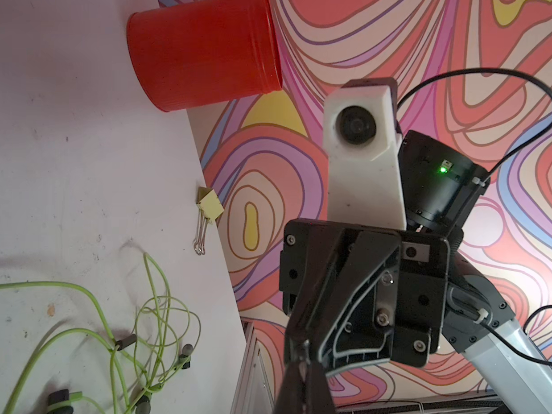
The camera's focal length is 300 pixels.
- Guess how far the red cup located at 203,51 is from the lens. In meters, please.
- 0.325 m
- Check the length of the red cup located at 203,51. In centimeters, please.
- 15.8 cm
